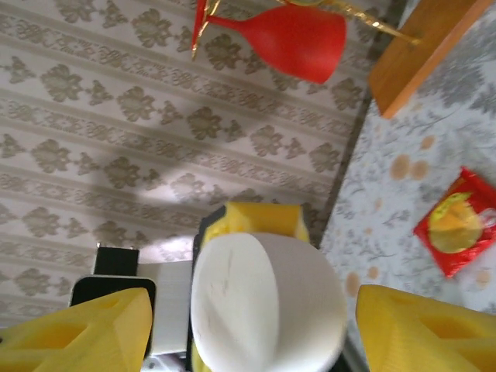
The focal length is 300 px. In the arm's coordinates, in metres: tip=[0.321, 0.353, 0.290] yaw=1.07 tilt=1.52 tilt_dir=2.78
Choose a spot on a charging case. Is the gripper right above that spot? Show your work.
Charging case: pixel (266, 298)
Going straight down, the gripper lands at: (254, 301)
Error right in the image ≈ 0.020 m
Error up in the image ≈ -0.014 m
Image right, in the arm's axes = (cos(yaw), sin(yaw)) = (cos(1.07), sin(1.07)) = (0.480, 0.877)
Image up, in the arm's axes = (-sin(yaw), cos(yaw)) = (-0.877, 0.480)
Move = error right × image right + error up × image up = 0.020 × (0.480, 0.877) + (-0.014) × (-0.877, 0.480) = (0.022, 0.011) m
New position = tip + move = (0.321, 0.353) + (0.022, 0.011) = (0.343, 0.364) m
Distance to move = √(0.022² + 0.011²) = 0.025 m
Lined up (within 0.02 m)? 0.025 ≥ 0.02, so no
